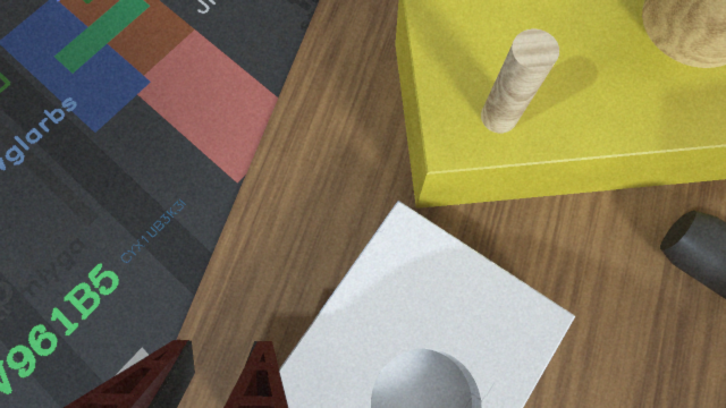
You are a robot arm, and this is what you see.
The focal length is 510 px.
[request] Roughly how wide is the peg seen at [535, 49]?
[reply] around 1.1 cm
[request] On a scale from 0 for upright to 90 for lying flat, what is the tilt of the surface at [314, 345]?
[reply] around 90°
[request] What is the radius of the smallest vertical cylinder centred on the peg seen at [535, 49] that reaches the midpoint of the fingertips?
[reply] around 10.3 cm
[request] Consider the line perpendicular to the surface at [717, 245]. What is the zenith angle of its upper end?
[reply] around 4°
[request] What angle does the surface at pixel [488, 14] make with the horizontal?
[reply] around 0°
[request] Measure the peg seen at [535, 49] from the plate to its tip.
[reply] around 3.6 cm
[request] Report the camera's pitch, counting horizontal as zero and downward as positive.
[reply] around 74°
